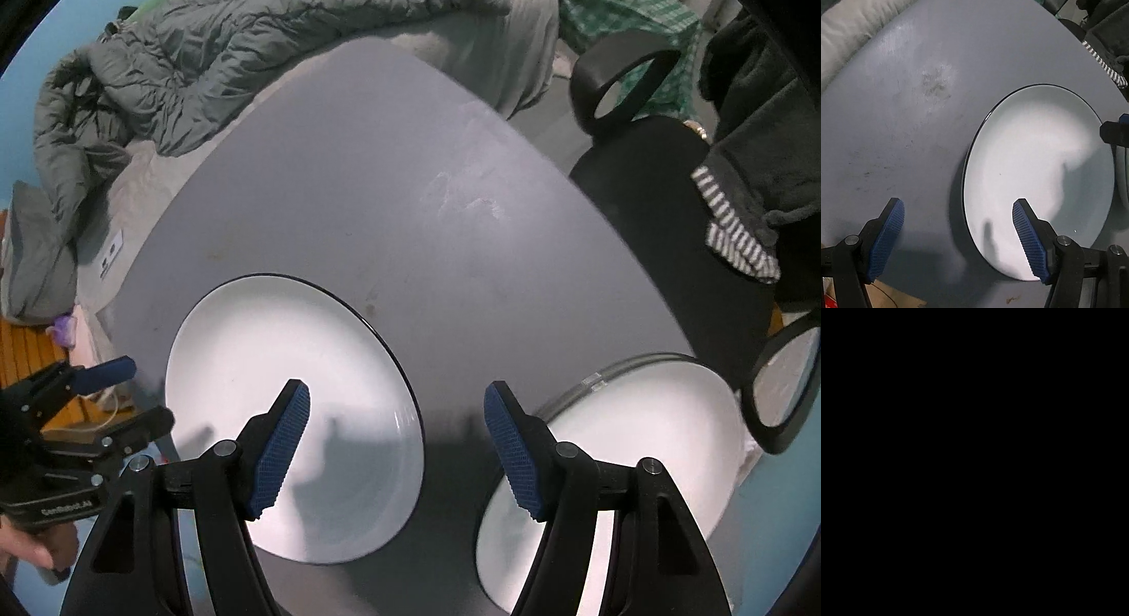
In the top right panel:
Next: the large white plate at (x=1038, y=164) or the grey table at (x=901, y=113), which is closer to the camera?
the grey table
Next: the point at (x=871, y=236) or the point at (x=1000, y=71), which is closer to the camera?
the point at (x=871, y=236)
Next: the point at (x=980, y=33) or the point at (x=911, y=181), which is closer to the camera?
the point at (x=911, y=181)
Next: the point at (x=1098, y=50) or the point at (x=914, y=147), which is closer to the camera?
the point at (x=914, y=147)
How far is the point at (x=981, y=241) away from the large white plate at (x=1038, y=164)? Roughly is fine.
0.08 meters
